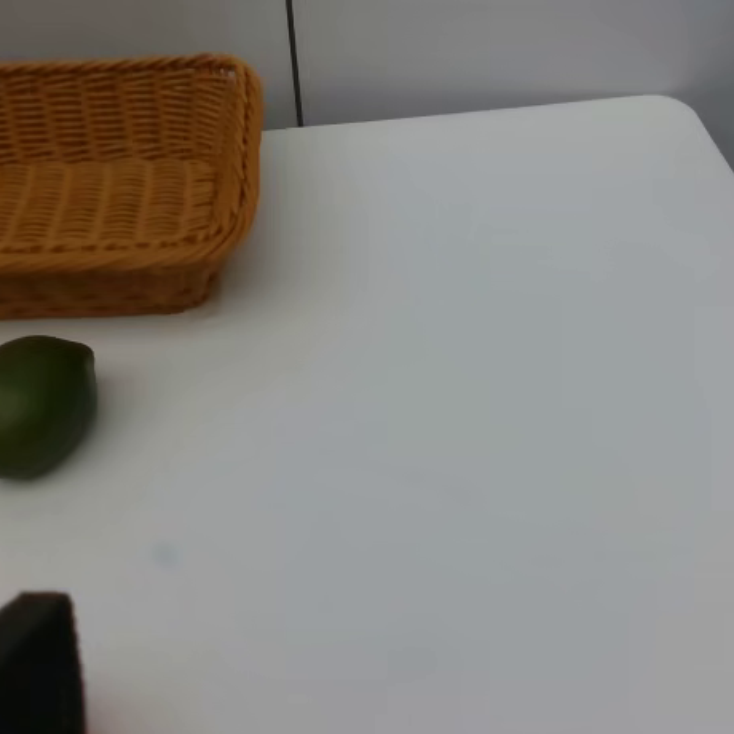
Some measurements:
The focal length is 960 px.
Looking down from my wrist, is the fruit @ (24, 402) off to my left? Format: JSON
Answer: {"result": true}
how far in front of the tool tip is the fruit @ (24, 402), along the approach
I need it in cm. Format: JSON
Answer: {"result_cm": 31.0}
